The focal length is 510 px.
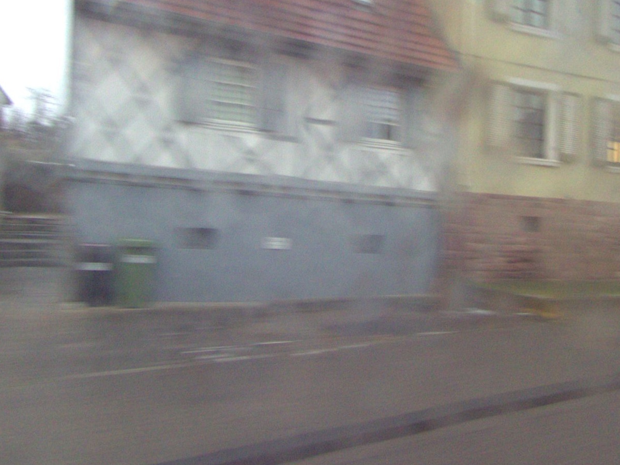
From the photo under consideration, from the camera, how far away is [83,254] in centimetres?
766

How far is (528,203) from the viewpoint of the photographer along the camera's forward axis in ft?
37.7

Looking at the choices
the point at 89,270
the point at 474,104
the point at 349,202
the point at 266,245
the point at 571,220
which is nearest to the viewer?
the point at 89,270

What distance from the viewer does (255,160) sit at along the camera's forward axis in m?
9.11

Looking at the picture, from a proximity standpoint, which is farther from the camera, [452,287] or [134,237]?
[452,287]

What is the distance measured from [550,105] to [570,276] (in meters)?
3.77

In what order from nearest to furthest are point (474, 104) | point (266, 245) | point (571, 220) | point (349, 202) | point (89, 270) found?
point (89, 270), point (266, 245), point (349, 202), point (474, 104), point (571, 220)

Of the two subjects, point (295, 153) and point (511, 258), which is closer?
point (295, 153)

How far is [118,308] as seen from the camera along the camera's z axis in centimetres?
766

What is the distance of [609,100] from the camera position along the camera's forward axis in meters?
12.5

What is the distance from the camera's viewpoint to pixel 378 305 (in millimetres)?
9855

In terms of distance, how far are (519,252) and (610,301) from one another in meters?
2.63

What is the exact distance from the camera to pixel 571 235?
472 inches

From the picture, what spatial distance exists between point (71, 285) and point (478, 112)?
861 centimetres

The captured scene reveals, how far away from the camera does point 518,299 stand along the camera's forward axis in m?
8.78

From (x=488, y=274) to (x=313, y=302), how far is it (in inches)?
170

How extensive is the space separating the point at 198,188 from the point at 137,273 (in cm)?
182

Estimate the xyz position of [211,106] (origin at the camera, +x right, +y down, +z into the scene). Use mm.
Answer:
(-1761, -2153, 8930)

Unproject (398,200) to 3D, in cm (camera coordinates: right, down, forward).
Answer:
(181, -62, 1048)

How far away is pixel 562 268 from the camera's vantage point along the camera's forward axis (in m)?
11.9

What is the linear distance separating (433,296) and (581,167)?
5.16 m

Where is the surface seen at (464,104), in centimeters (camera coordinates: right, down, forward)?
(320, -257, 1071)

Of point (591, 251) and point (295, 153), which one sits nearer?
point (295, 153)
